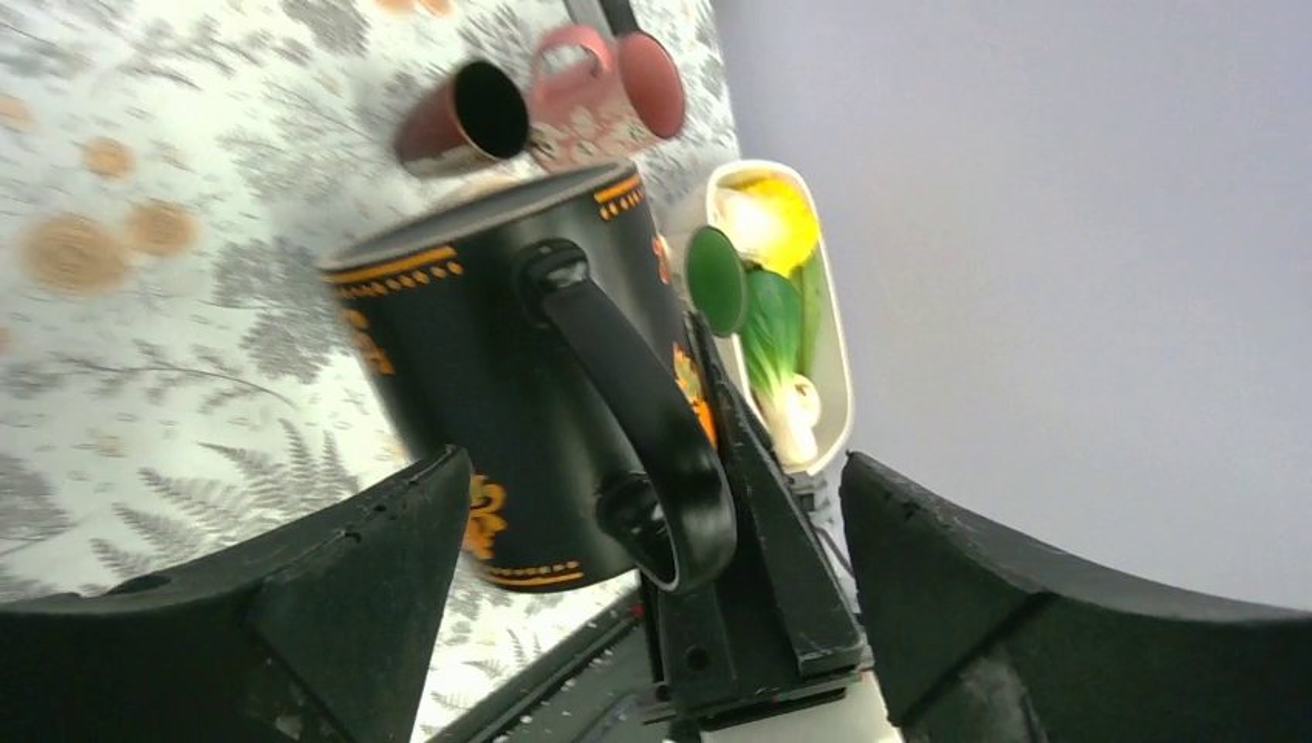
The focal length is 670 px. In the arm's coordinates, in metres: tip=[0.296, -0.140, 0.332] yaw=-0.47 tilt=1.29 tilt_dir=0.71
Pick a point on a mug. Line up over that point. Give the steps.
Mug: pixel (480, 372)
Spot straight below the gripper: (649, 462)
Error right in the picture ≈ -0.010 m
Error up in the picture ≈ 0.025 m
Picture right, in the arm's axes = (cos(yaw), sin(yaw)) = (cos(-0.47), sin(-0.47)) = (0.892, -0.453)
Picture up, in the arm's axes = (-sin(yaw), cos(yaw)) = (0.453, 0.892)
Move = error right × picture right + error up × picture up = -0.010 × (0.892, -0.453) + 0.025 × (0.453, 0.892) = (0.002, 0.027) m
Goal = tip + move = (0.296, -0.140) + (0.002, 0.027) = (0.298, -0.113) m
Length of the move = √(0.002² + 0.027²) = 0.027 m
Lined up already (within 0.02 m)? 0.027 ≥ 0.02, so no
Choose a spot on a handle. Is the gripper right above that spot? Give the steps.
Handle: pixel (642, 418)
Spot straight below the gripper: (649, 462)
Error right in the picture ≈ -0.006 m
Error up in the picture ≈ 0.009 m
Picture right, in the arm's axes = (cos(yaw), sin(yaw)) = (cos(-0.47), sin(-0.47)) = (0.892, -0.453)
Picture up, in the arm's axes = (-sin(yaw), cos(yaw)) = (0.453, 0.892)
Move = error right × picture right + error up × picture up = -0.006 × (0.892, -0.453) + 0.009 × (0.453, 0.892) = (-0.001, 0.011) m
Goal = tip + move = (0.296, -0.140) + (-0.001, 0.011) = (0.295, -0.129) m
Length of the move = √((-0.001)² + 0.011²) = 0.011 m
Lined up (within 0.02 m)? 0.011 < 0.02, so yes
